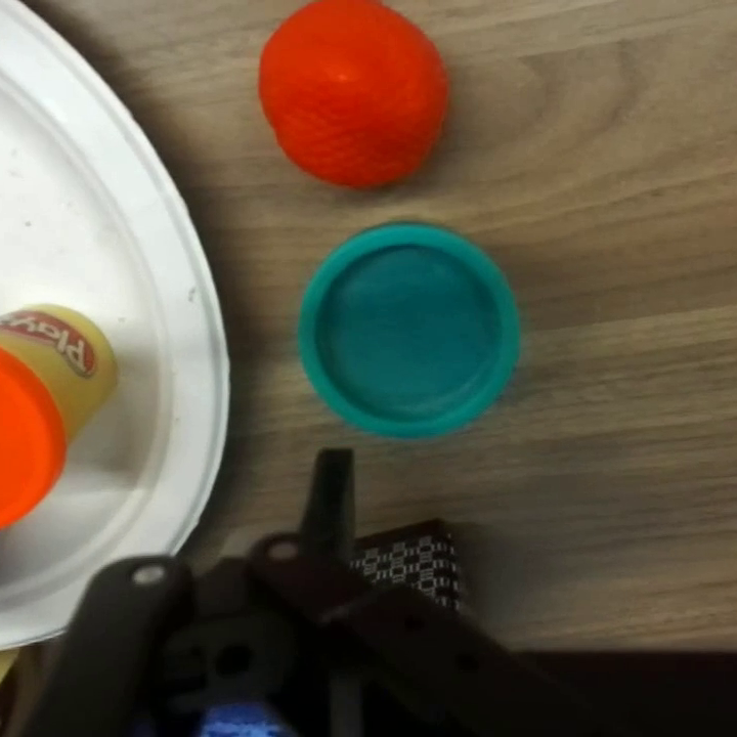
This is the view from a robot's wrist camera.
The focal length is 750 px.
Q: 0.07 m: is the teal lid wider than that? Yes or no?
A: No
